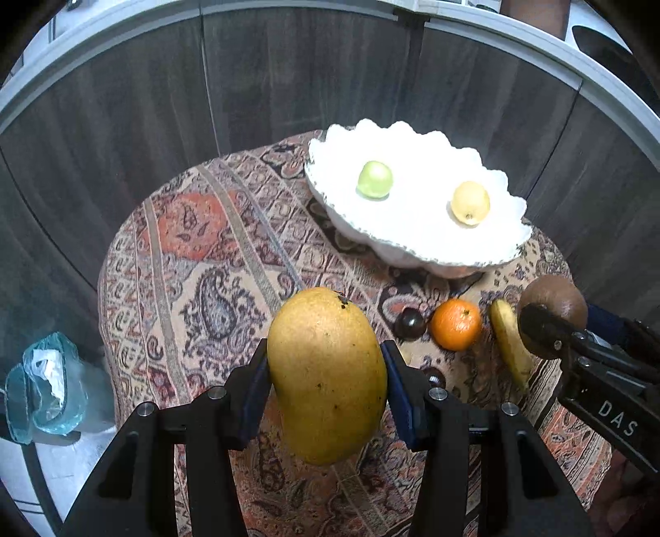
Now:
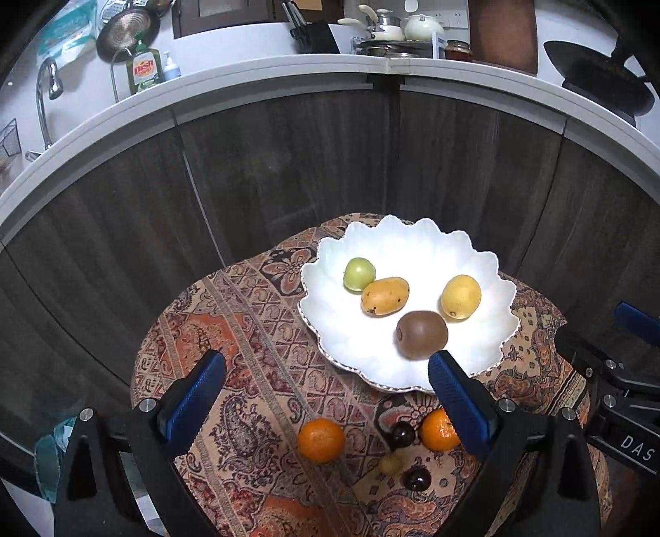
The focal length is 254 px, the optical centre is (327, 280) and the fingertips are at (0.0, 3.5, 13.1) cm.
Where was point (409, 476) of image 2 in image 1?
[421, 374]
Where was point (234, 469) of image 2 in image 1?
[203, 355]
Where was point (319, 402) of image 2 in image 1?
[314, 278]
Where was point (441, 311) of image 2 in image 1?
[451, 214]
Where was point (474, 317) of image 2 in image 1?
[484, 225]
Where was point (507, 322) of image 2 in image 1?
[519, 229]
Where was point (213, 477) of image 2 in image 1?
[175, 365]
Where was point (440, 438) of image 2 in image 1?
[455, 332]
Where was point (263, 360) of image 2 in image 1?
[254, 233]
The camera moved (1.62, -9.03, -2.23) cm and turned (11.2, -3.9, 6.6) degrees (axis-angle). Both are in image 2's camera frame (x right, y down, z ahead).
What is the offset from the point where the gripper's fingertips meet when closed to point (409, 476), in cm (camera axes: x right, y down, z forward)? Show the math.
In image 1: (421, 374)
Lens distortion: too large to triangulate
Depth ≈ 17.9 cm
Right of the camera ≈ 7.8 cm
Down from the camera ≈ 18.7 cm
From the fingertips = (right, down, depth) - fingertips = (7.8, 18.7, 17.9) - (0.0, 3.5, 13.1) = (7.8, 15.2, 4.8) cm
Between the fingers? no
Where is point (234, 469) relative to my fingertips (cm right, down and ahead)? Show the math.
In image 1: (203, 355)
Lens distortion: too large to triangulate
Depth ≈ 20.0 cm
Right of the camera ≈ -9.8 cm
Down from the camera ≈ 20.0 cm
From the fingertips = (right, down, depth) - fingertips = (-9.8, 20.0, 20.0) - (0.0, 3.5, 13.1) = (-9.8, 16.5, 6.9) cm
Between the fingers? no
